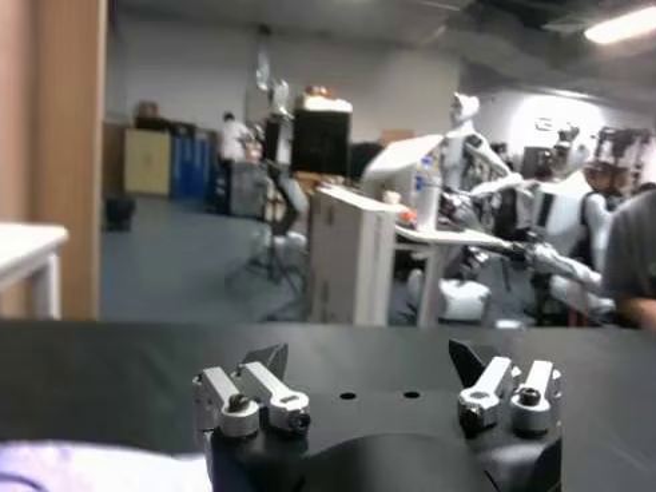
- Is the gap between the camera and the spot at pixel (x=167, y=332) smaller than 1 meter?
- yes
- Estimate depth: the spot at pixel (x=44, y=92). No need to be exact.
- Looks like 1.9 meters.
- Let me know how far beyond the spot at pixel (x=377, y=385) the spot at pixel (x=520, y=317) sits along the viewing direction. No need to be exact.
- About 2.7 meters further away.
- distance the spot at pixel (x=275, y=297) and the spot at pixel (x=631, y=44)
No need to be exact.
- Roughly 6.5 meters.
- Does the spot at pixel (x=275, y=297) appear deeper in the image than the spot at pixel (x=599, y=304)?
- yes
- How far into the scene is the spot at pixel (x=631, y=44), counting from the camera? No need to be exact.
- Approximately 6.1 meters.
